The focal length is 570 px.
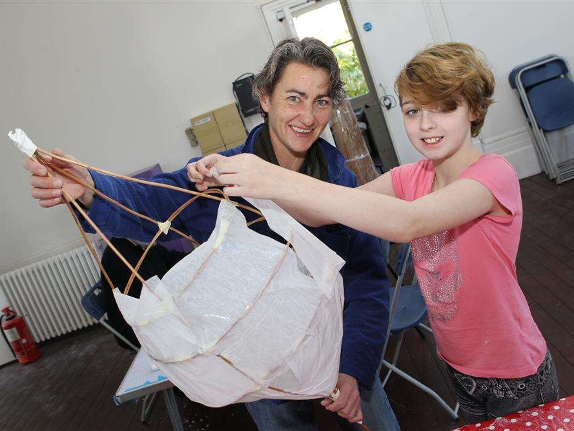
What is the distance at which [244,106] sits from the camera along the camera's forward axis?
569 cm

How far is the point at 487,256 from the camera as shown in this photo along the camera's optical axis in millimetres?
1257

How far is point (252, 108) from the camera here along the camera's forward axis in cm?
567

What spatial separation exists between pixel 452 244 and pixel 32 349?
5.44m

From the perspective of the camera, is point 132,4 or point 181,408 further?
point 132,4

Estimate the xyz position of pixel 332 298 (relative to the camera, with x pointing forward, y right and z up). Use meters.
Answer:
(1.08, 0.09, -0.16)

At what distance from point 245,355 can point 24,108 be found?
5746 millimetres

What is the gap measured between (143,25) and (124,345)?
3477mm

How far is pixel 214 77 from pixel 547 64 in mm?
3328

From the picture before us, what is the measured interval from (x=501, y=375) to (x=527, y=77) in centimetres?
507

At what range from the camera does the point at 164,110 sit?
5.85 meters

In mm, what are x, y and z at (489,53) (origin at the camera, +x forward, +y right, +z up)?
(5824, 2063, 1655)

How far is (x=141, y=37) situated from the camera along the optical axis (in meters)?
5.73

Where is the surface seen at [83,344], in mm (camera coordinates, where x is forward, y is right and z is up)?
(5664, -2055, -1305)

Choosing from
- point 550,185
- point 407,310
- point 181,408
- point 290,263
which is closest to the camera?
point 290,263

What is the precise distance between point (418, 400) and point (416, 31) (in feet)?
13.3

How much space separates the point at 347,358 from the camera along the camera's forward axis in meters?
1.49

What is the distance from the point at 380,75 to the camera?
19.5 feet

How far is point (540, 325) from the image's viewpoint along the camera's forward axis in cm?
319

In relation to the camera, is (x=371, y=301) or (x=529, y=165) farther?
(x=529, y=165)

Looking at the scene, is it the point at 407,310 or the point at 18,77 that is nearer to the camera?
the point at 407,310

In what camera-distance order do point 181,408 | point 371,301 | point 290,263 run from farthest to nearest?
point 181,408 > point 371,301 > point 290,263

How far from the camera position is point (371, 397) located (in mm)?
1573
